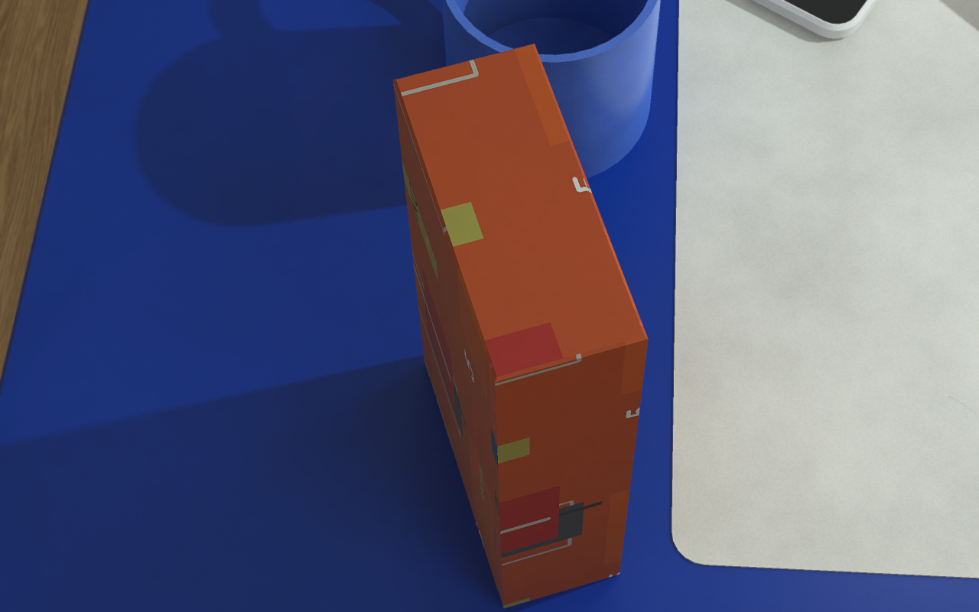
<question>What distance separates the box at 522,320 from the camera? Round it. Tell me briefly.</question>
<answer>I'd say 18 in.</answer>
<question>What distance separates the spot at pixel 476,51 from the camera? Round it. Tell me briefly.</question>
<answer>I'd say 25 in.</answer>
<question>What distance separates the spot at pixel 554,11 from the camera? Round it. Tell me briefly.</question>
<answer>I'd say 28 in.</answer>
<question>What distance separates the spot at pixel 906,146 from the camera? Round it. Tell me briefly.</question>
<answer>I'd say 27 in.</answer>
<question>What distance separates the spot at pixel 453,66 from the camera? Round it. Tell me briefly.</question>
<answer>I'd say 20 in.</answer>
<question>What distance separates the spot at pixel 542,576 from the camera? Round it. Tell me briefly.</question>
<answer>I'd say 23 in.</answer>
<question>Find the depth of the spot at pixel 473,421. Round it. Tell me briefly.</question>
<answer>21 in from the camera.</answer>
